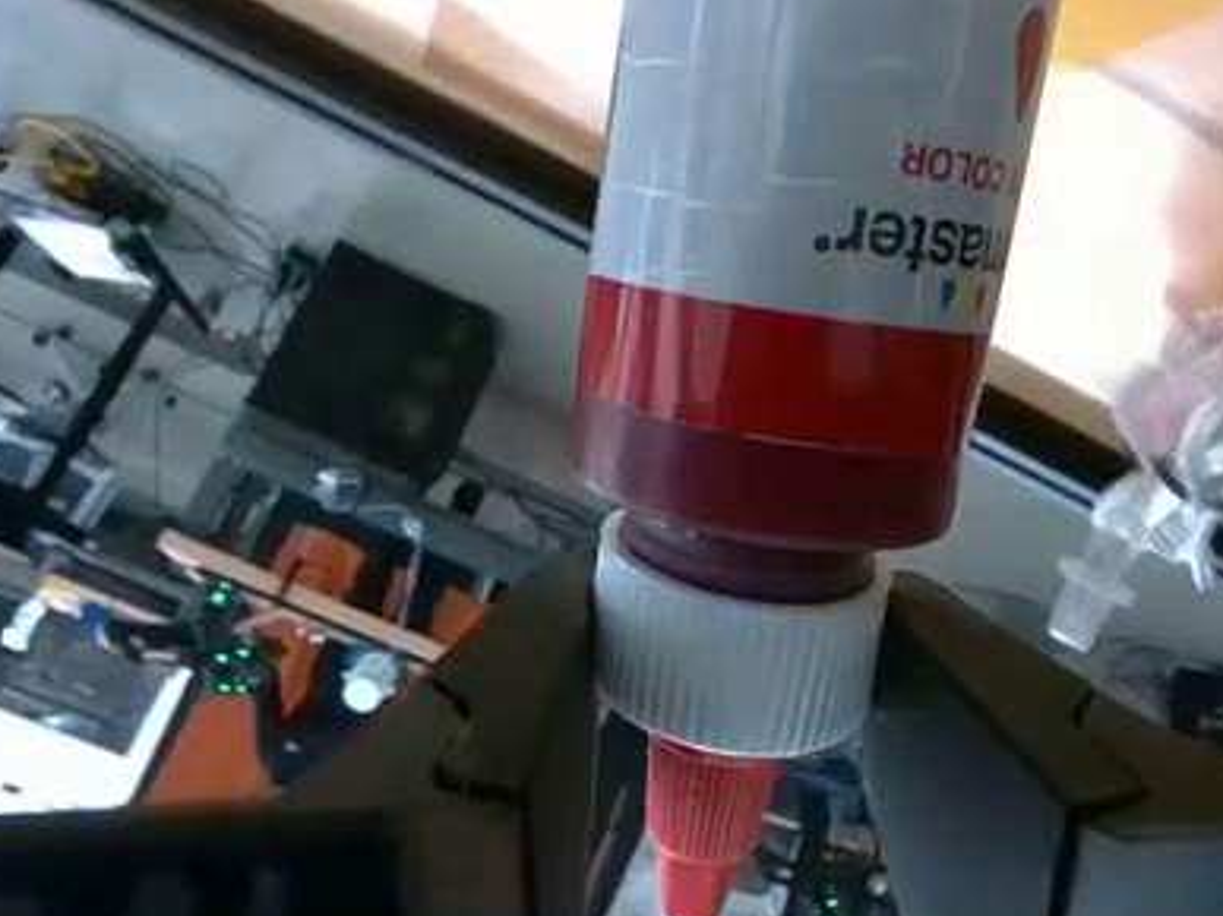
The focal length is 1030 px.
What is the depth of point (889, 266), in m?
0.073
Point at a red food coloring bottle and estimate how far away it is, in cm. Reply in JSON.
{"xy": [810, 194], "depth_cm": 7.1}
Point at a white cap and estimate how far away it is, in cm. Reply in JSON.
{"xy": [728, 649], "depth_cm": 8.3}
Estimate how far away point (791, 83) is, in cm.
6.9
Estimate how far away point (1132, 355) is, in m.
0.313
